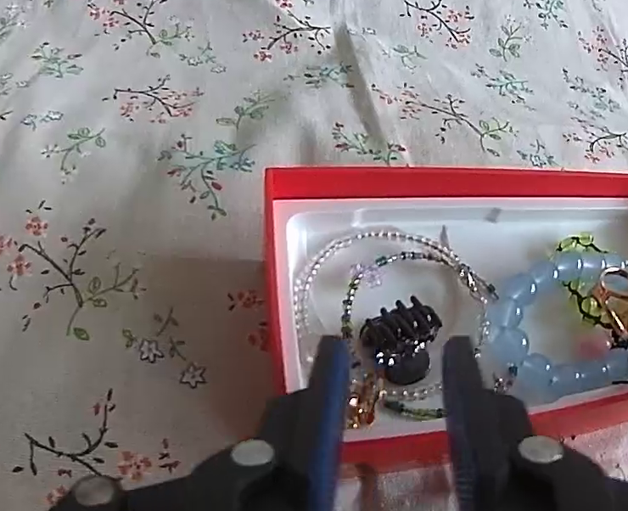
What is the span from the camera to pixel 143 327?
187mm

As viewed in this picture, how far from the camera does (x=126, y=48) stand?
11.83 inches

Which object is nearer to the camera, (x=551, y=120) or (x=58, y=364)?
(x=58, y=364)

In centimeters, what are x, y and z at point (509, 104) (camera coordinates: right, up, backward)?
(12.1, 9.4, -30.1)

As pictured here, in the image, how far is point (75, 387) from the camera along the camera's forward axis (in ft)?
0.55

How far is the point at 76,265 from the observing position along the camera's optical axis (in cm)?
19.8

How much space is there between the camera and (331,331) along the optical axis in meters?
0.16

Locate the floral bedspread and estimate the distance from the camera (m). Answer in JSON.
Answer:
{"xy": [76, 97], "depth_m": 0.265}

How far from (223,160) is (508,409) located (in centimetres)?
18.0

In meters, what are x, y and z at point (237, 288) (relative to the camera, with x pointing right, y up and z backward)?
(-0.030, -0.013, -0.204)

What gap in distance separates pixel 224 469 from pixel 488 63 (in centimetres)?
33.9

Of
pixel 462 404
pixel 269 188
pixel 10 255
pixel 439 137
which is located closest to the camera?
pixel 462 404

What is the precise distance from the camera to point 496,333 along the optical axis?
0.521 feet

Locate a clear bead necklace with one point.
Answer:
[331, 249]

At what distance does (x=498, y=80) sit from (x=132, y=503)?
1.096 feet

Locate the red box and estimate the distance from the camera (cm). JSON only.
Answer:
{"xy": [467, 182], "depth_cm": 18.0}

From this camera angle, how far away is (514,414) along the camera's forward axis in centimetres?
8.5

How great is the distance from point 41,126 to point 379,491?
0.23 metres

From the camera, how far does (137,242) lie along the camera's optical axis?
206mm

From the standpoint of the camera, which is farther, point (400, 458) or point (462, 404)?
point (400, 458)
